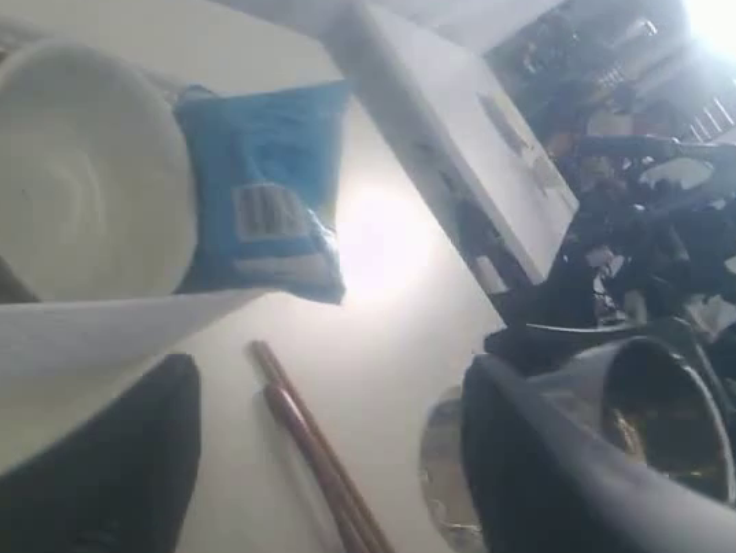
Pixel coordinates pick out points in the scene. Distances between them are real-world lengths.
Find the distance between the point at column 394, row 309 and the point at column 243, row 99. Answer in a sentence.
The distance separating the point at column 394, row 309 and the point at column 243, row 99 is roughly 39.4cm.
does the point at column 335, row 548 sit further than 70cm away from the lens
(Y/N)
N
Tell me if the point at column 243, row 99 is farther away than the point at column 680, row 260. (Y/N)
N
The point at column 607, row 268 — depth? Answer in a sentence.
The camera sees the point at column 607, row 268 at a depth of 187.3cm.
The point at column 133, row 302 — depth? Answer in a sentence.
The range from the camera to the point at column 133, row 302 is 26.2cm.
